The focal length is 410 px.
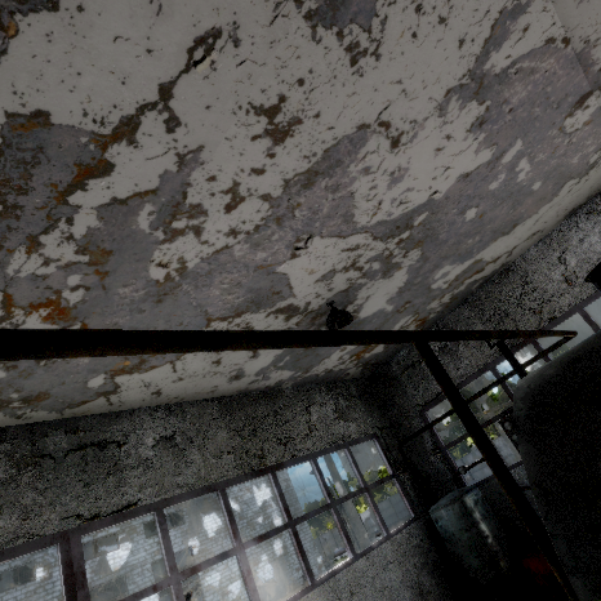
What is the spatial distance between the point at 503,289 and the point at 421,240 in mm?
4510

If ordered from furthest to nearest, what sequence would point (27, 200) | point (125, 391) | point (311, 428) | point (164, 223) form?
1. point (311, 428)
2. point (125, 391)
3. point (164, 223)
4. point (27, 200)

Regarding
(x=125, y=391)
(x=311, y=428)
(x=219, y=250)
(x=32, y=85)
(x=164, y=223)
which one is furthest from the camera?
(x=311, y=428)

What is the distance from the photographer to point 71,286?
5081mm

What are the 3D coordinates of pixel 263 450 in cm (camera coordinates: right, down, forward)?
(-79, 340, 953)

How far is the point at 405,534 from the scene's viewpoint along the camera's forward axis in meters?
10.4

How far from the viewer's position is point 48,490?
6.82m

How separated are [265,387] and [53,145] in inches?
307

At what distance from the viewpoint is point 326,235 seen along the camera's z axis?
6244mm

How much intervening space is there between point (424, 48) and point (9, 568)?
104ft

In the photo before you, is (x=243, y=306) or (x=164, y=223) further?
(x=243, y=306)

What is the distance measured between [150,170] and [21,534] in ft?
18.6

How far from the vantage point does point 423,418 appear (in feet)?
40.0

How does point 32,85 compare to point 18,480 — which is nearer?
point 32,85

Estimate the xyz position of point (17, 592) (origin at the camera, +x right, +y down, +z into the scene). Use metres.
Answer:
(-15.13, 15.75, 23.89)

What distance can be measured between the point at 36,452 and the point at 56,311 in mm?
3149

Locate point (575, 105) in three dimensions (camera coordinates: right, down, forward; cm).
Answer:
(428, -303, 602)

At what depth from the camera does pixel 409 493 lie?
448 inches

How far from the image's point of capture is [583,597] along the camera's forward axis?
2.26 meters

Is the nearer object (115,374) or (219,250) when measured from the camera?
(219,250)

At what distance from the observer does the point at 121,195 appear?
430cm

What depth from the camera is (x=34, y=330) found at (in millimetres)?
1831

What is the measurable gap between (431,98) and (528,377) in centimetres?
337
